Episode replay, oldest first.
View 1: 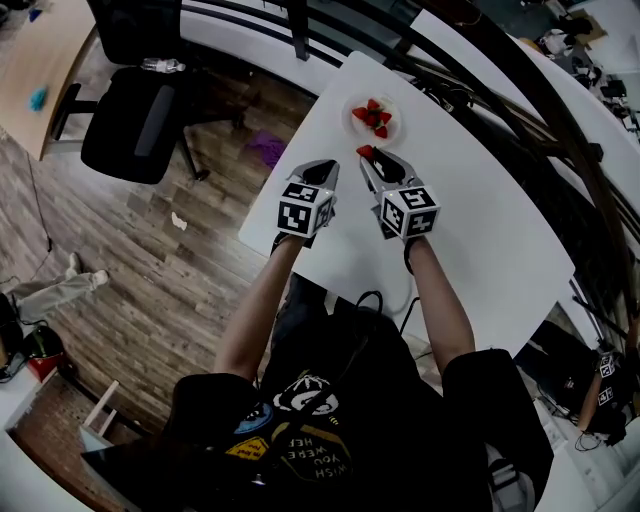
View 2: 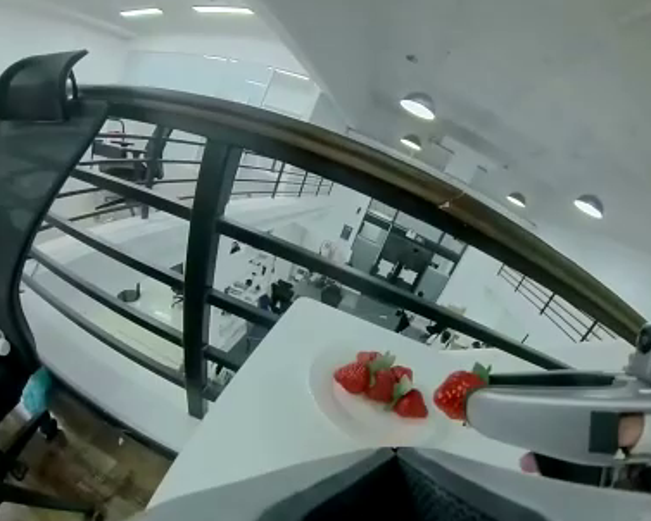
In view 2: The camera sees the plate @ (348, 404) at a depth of 225 millimeters.
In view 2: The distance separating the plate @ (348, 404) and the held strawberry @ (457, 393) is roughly 139 millimeters.
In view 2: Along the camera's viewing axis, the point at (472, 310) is 6857 millimeters out.
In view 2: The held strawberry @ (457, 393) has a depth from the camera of 116 millimeters.
